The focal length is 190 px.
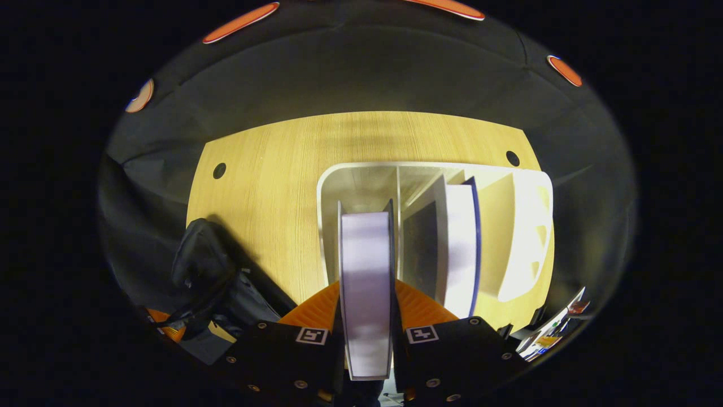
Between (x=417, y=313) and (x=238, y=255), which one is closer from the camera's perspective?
(x=417, y=313)

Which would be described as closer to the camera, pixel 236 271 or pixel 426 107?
pixel 236 271

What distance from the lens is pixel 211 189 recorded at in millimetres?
397

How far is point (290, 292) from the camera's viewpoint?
33.6 cm

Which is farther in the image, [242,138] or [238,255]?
[242,138]

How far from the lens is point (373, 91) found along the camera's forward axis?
0.301 metres

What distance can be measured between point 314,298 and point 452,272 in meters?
0.107

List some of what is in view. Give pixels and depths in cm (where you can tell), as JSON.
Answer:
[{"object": "bookshelf", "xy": [525, 226]}, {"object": "book", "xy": [366, 282], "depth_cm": 11.4}]

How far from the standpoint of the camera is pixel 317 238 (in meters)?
0.360

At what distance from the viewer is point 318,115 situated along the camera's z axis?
0.421 m

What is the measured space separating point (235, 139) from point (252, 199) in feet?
0.846

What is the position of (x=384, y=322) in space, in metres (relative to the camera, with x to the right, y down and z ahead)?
(0.014, 0.087, 0.100)

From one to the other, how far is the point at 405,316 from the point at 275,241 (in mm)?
351

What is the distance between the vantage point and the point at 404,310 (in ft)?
0.299

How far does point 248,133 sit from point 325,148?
10.92 inches

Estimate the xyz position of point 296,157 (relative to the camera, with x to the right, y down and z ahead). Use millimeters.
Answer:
(-159, -138, 399)

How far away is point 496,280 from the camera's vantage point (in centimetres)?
21.0

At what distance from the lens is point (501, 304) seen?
30.4 cm
